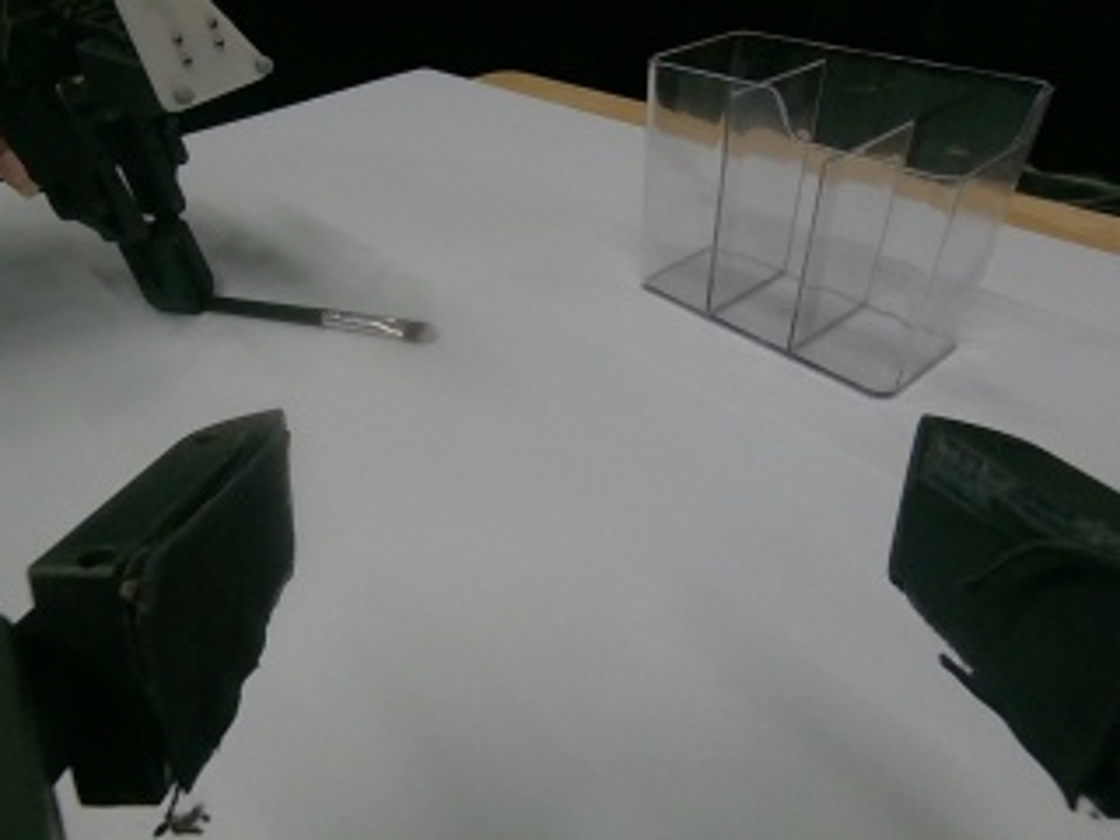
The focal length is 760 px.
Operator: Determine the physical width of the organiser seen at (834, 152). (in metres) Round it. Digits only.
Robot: 0.13
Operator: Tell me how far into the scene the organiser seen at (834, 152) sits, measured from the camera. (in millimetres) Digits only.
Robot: 254
